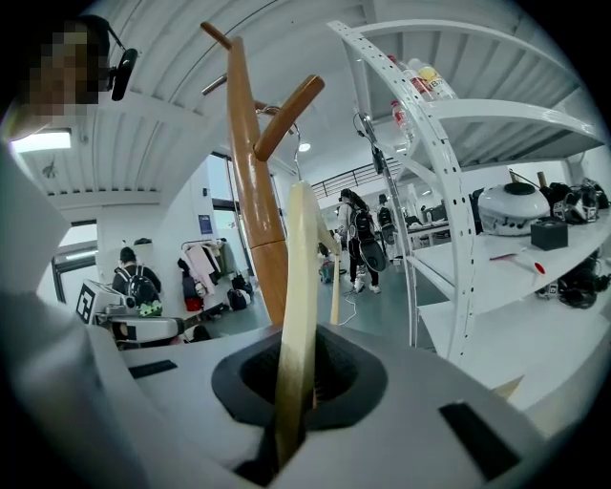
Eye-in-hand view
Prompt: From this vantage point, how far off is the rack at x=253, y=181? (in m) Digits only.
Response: 0.109

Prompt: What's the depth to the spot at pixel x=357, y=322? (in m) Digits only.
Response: 1.391

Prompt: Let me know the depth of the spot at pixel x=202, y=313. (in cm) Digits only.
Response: 206.2

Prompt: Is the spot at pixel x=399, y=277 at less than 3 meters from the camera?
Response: Yes.

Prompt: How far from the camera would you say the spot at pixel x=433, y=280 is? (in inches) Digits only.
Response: 14.2

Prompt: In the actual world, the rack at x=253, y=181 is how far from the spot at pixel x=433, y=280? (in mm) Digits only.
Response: 536

